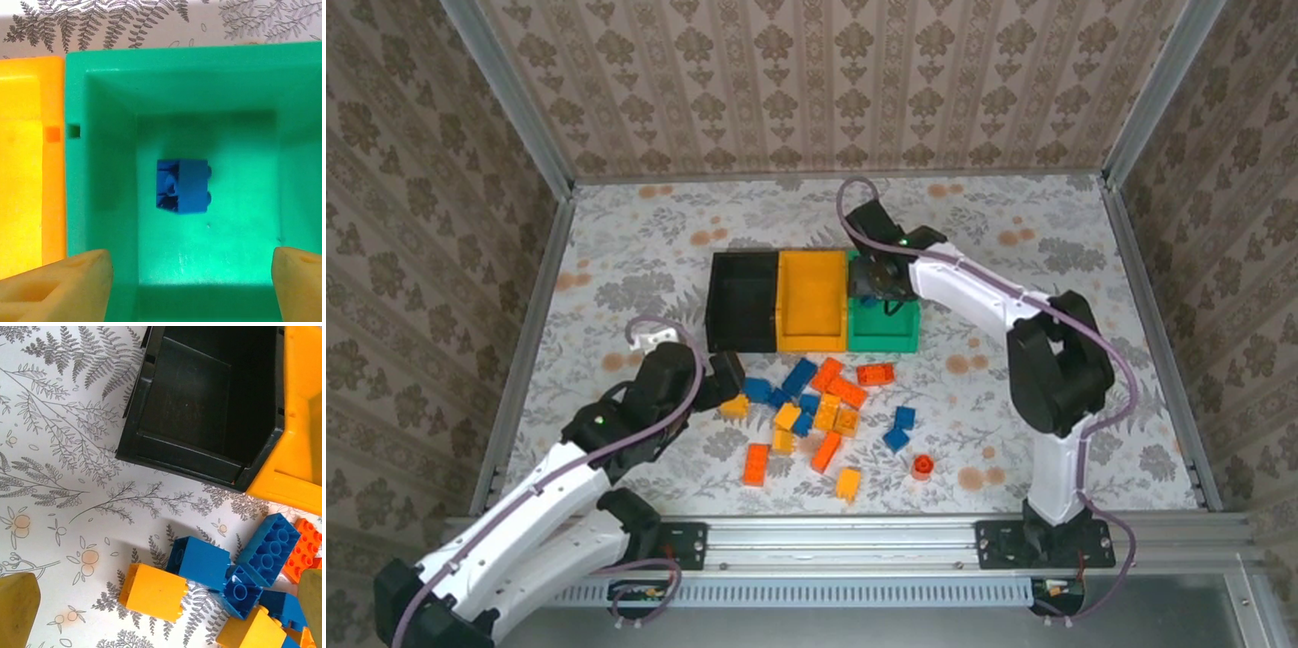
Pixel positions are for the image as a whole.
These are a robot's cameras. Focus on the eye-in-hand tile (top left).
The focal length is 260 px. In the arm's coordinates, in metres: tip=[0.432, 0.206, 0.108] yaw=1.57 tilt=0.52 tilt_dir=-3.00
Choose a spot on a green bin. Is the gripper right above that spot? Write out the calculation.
Green bin: at (241, 235)
Spot straight below the gripper: (201, 222)
Gap right in the image: about 0.027 m
Gap up in the image: about -0.010 m
Image right, in the arm's axes = (cos(yaw), sin(yaw)) = (cos(1.57), sin(1.57)) = (0.001, 1.000)
Image up, in the arm's axes = (-sin(yaw), cos(yaw)) = (-1.000, 0.001)
Move = gap right * image right + gap up * image up = 0.027 * (0.001, 1.000) + (-0.010) * (-1.000, 0.001) = (0.010, 0.027) m
Target = tip + move = (0.432, 0.206) + (0.010, 0.027) = (0.442, 0.233) m
Length of the move = sqrt(0.010^2 + 0.027^2) = 0.029 m
Lined up (within 0.02 m)? 0.029 >= 0.02, so no
